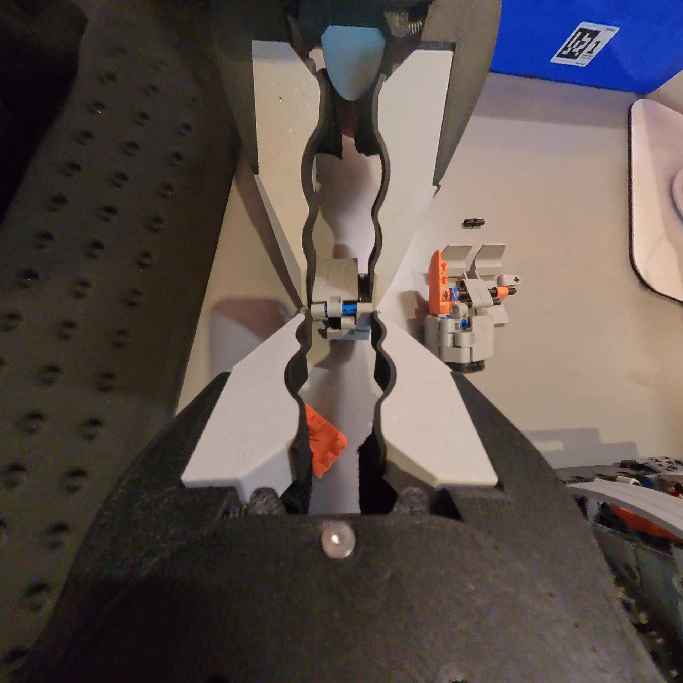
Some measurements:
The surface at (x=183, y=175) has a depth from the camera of 17 cm.
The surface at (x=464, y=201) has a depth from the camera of 23 cm.
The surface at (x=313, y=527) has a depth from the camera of 5 cm.
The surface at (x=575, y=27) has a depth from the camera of 24 cm.
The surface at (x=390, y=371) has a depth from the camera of 10 cm.
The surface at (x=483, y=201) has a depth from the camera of 23 cm.
